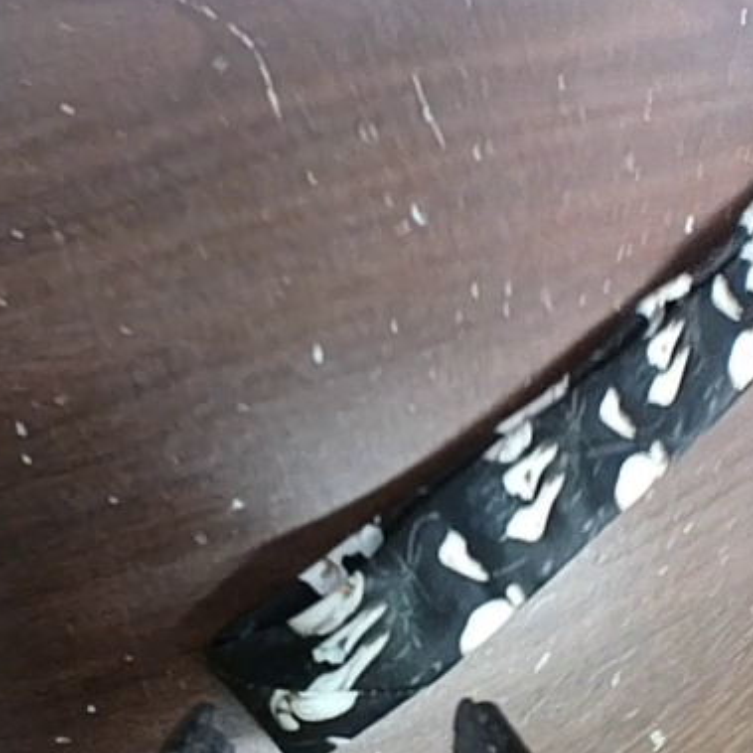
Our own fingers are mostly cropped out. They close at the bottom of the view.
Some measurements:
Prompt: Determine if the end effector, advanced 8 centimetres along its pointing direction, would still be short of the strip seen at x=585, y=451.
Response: No

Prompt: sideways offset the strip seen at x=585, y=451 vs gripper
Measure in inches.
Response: My estimate is 2.2 inches to the right.

